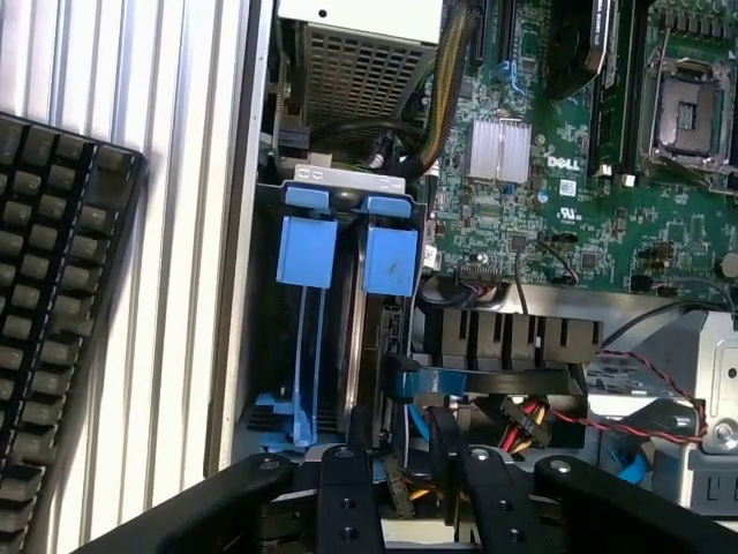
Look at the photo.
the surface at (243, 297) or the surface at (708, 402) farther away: The surface at (708, 402).
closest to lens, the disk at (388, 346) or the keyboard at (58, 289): The disk.
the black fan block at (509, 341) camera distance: 25.9 cm.
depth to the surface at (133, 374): 32.3 cm.
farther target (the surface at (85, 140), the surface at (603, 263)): The surface at (603, 263).
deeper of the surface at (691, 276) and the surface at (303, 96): The surface at (691, 276).
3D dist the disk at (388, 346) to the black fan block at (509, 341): 10.0 cm.
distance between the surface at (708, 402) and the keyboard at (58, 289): 40.5 cm.
